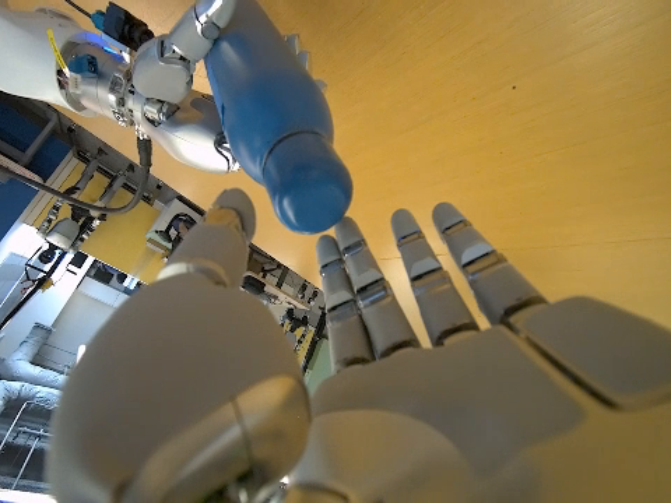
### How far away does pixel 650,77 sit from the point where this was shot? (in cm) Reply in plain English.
The depth of pixel 650,77 is 30.3cm.

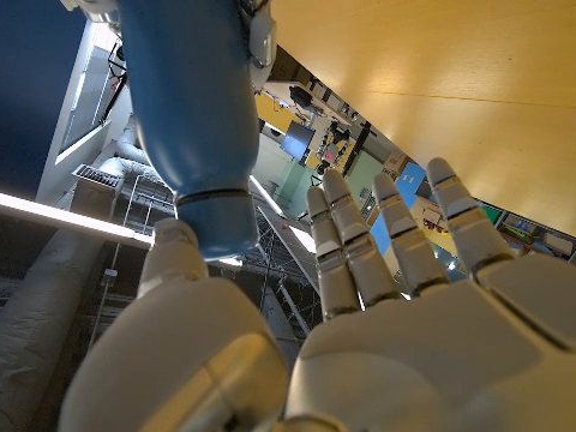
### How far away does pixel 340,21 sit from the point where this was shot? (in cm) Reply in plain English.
The depth of pixel 340,21 is 60.5cm.

